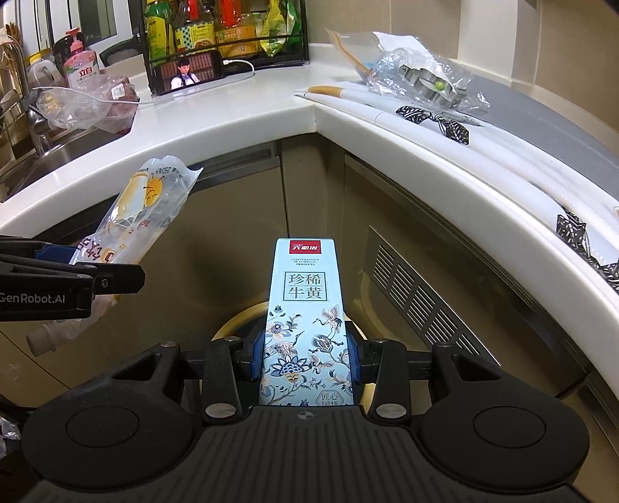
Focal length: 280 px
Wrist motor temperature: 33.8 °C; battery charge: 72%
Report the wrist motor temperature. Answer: 33.8 °C
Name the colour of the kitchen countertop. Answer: The countertop is white.
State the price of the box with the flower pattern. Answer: Can't tell from the photo.
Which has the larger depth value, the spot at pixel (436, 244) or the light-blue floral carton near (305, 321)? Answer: the spot at pixel (436, 244)
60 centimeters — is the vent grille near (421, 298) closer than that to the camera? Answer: yep
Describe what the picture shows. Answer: A black gripper holds a tall light-blue floral box in front of kitchen cabinets, with a white countertop holding assorted items above and a printed clear plastic packet at the left.
